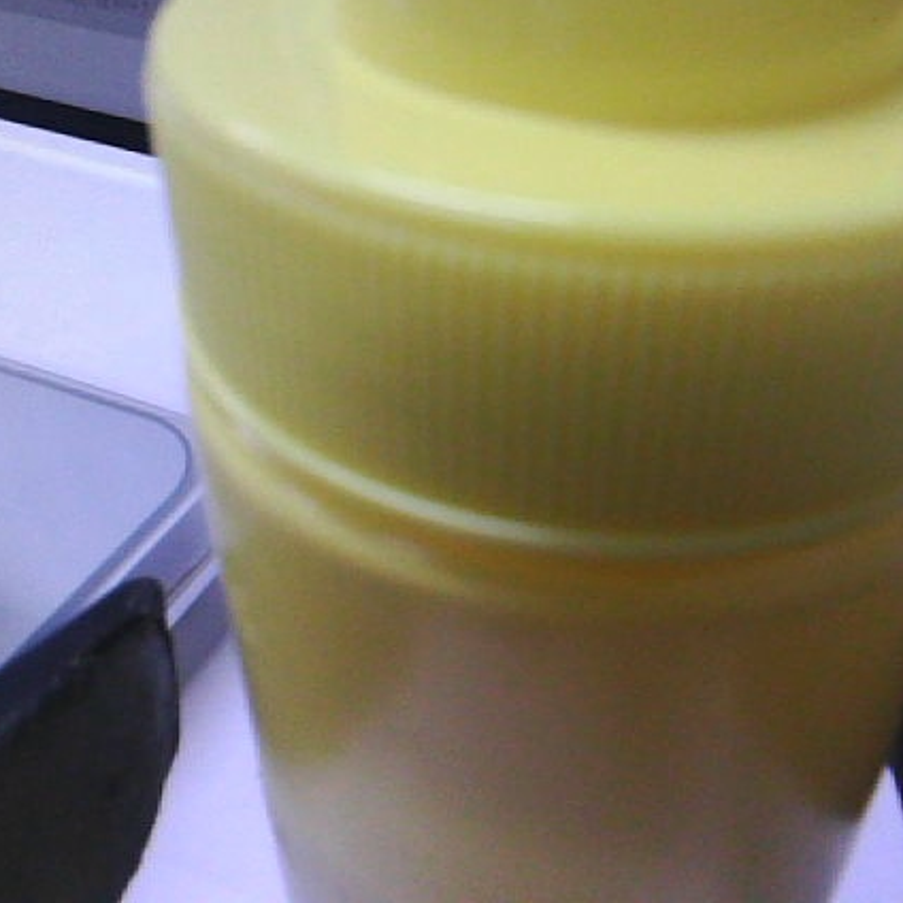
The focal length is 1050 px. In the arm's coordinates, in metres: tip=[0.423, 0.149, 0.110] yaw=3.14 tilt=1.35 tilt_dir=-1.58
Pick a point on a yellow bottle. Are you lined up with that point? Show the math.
Yellow bottle: pixel (625, 216)
Where the gripper would land if it went straight down: (553, 655)
Error right in the picture ≈ 0.002 m
Error up in the picture ≈ -0.022 m, after correcting for the viewing angle (in raw pixels, the point is above the landing spot)
Picture right, in the arm's axes = (cos(yaw), sin(yaw)) = (cos(3.14), sin(3.14)) = (-1.000, 0.002)
Picture up, in the arm's axes = (-sin(yaw), cos(yaw)) = (-0.002, -1.000)
Move = error right * picture right + error up * picture up = 0.002 * (-1.000, 0.002) + (-0.022) * (-0.002, -1.000) = (-0.002, 0.022) m
New position = tip + move = (0.423, 0.149) + (-0.002, 0.022) = (0.421, 0.171) m
Distance to move = sqrt((-0.002)^2 + 0.022^2) = 0.022 m
Lined up (within 0.02 m)? 0.022 >= 0.02, so no
